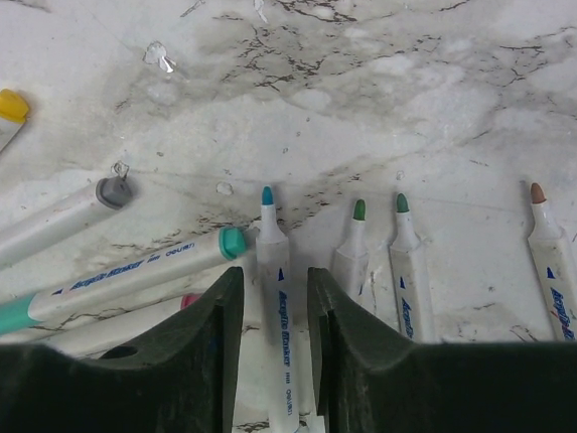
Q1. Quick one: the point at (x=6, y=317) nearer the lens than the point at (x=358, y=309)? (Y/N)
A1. N.

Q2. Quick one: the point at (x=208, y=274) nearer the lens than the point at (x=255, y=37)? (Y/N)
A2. N.

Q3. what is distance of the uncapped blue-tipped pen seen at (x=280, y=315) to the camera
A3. 0.156 m.

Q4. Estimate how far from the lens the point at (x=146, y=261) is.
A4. 0.155 m.

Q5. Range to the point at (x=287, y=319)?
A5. 0.158 m.

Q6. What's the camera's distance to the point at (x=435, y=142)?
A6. 0.143 m.

